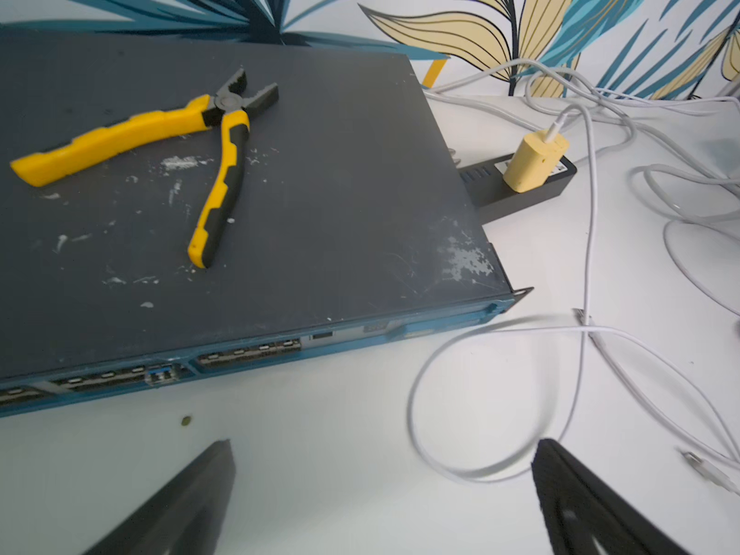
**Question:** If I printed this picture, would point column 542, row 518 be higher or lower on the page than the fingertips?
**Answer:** Lower

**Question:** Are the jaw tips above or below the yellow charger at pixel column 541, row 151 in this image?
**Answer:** Below

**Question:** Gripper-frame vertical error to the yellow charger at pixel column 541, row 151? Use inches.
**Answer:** Up: 2.2 inches

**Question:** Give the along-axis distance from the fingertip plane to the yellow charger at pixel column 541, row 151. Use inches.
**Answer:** 8.9 inches

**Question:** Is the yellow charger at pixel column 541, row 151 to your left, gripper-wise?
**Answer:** No

